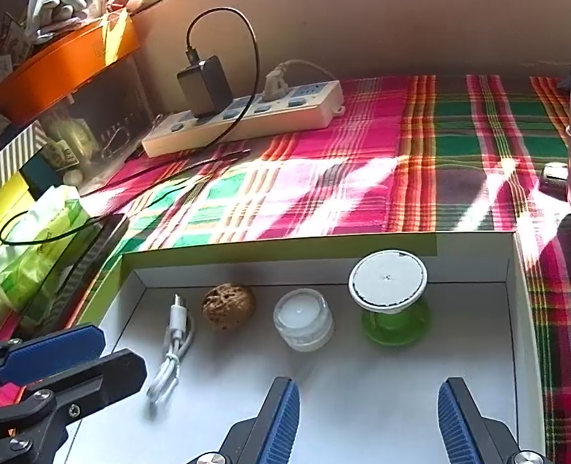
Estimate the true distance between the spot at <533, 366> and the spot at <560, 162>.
roughly 20.3 centimeters
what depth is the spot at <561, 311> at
roughly 14.9 centimeters
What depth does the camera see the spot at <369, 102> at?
roughly 39.6 centimeters
